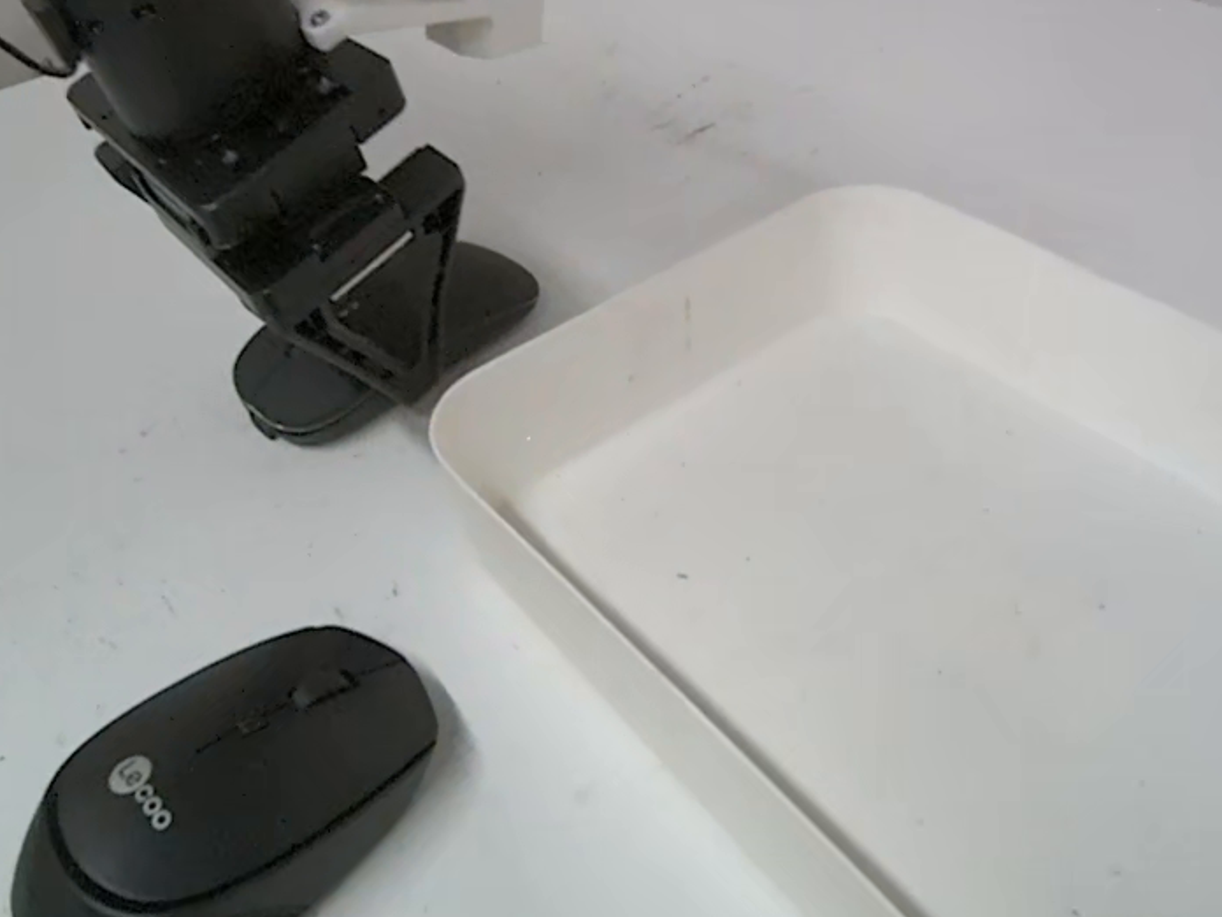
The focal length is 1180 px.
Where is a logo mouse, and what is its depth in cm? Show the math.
Pixel: (236, 817)
Edges: (138, 704), (303, 916)
Span in pixels = sqrt((303 - 138)**2 + (916 - 704)**2) = 269 px
Real span ~ 5.9 cm
Distance from the camera = focal length * real span / span in pixels = 1180 * 5.9 / 269 = 25.9 cm
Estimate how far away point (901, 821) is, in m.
0.26
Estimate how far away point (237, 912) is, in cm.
24.6
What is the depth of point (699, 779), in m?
0.27
